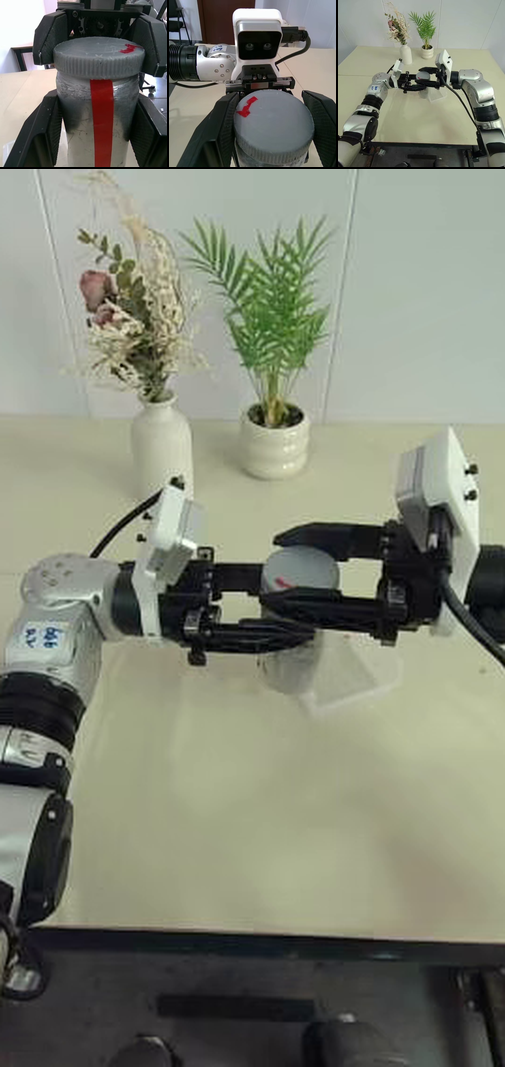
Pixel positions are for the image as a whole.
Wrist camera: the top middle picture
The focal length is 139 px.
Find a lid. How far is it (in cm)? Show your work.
Position in the image: (272, 127)
Opposite edges: (234, 128), (314, 128)
Span in pixels = 314 - 234 = 80 px
Real span ≈ 4.4 cm
Distance = focal length × real span / span in pixels = 139 × 4.4 / 80 = 7.6 cm
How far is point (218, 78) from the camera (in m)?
0.220
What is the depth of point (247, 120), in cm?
7.8
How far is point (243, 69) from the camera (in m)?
0.155
